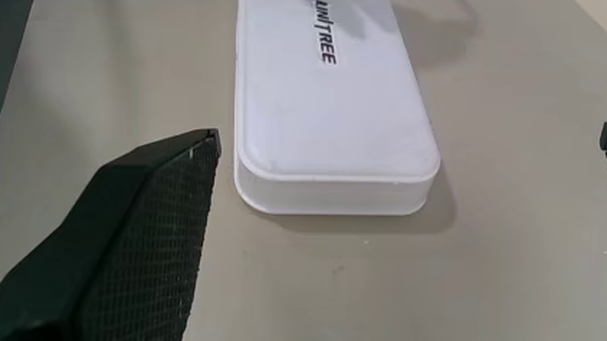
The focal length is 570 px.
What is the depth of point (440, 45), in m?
0.370
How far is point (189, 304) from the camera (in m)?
0.086
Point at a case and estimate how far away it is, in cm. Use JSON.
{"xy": [332, 76], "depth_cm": 28.1}
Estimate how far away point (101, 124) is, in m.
0.260
